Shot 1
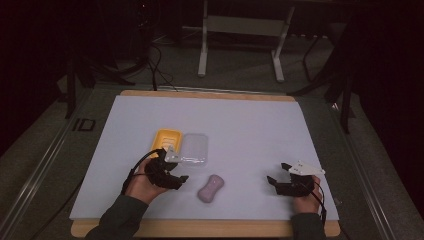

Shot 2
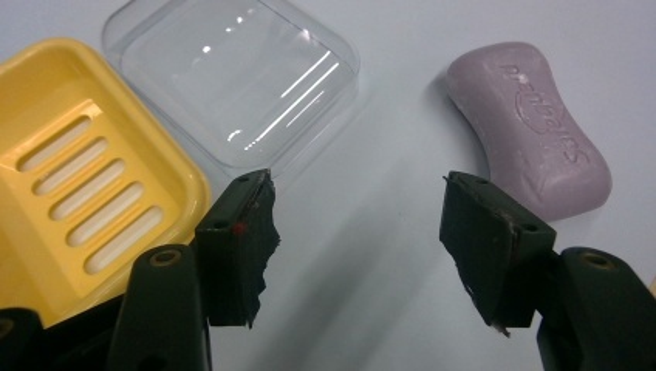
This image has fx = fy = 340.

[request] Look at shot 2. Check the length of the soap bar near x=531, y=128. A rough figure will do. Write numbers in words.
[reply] eighty-nine millimetres
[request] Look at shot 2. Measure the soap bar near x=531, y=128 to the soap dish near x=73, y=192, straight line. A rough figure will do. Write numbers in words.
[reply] two hundred twenty millimetres
